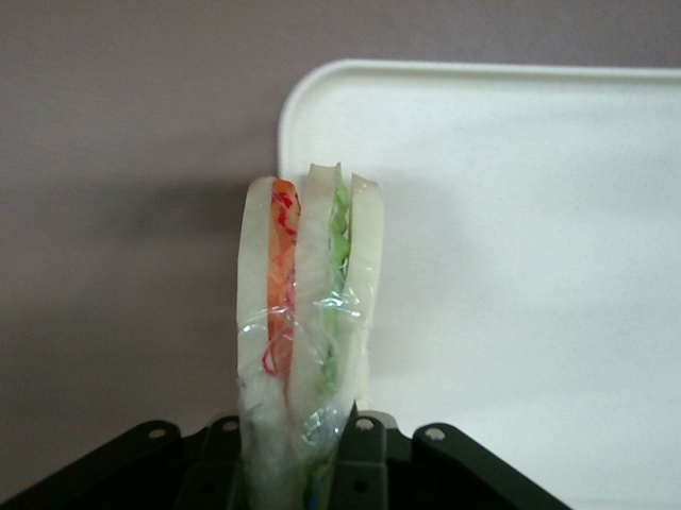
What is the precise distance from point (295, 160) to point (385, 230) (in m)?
0.057

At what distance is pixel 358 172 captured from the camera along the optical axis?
207 mm

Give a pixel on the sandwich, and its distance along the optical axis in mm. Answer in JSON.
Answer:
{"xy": [309, 308], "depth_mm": 119}

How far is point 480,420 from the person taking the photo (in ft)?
0.796

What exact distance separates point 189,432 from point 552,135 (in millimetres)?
263

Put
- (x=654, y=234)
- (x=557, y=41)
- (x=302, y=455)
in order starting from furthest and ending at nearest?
(x=654, y=234)
(x=557, y=41)
(x=302, y=455)

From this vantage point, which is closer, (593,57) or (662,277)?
(593,57)

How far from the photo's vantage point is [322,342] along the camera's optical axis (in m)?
0.116

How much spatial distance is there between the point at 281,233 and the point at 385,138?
9.7 cm

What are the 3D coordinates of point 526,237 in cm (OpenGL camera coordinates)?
(9.5, 1.2, -21.5)

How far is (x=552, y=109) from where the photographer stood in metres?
0.199

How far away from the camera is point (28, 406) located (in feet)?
0.817

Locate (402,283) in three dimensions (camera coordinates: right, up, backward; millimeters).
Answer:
(32, -12, -221)

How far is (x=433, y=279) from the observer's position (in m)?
0.220

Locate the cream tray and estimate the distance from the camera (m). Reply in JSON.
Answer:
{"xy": [531, 213], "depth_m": 0.212}

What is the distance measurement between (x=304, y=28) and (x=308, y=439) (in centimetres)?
17.7

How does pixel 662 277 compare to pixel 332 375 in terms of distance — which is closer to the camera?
pixel 332 375

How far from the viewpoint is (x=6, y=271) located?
0.226 meters

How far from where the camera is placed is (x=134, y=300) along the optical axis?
0.752 feet
